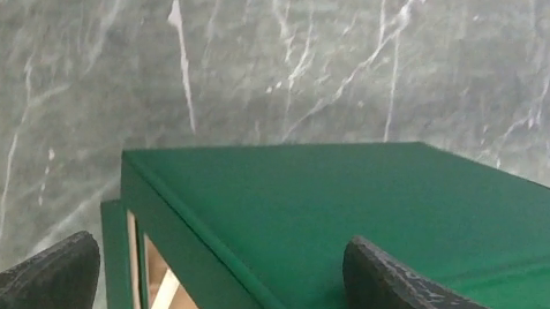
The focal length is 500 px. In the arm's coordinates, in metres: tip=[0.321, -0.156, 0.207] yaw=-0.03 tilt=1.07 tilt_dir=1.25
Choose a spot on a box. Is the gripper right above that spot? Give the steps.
Box: at (232, 223)
Going straight down, the gripper lands at: (158, 237)
Offset right in the image ≈ 0.019 m
Offset up in the image ≈ 0.007 m
Image right, in the arm's axes = (cos(yaw), sin(yaw)) = (cos(-0.03), sin(-0.03)) = (1.000, -0.030)
Image up, in the arm's axes = (-sin(yaw), cos(yaw)) = (0.030, 1.000)
Move = offset right × image right + offset up × image up = 0.019 × (1.000, -0.030) + 0.007 × (0.030, 1.000) = (0.019, 0.006) m
Target = tip + move = (0.321, -0.156) + (0.019, 0.006) = (0.340, -0.150) m
Distance to move = √(0.019² + 0.006²) = 0.01992 m
Lined up (within 0.02 m)? 0.01992 < 0.02, so yes
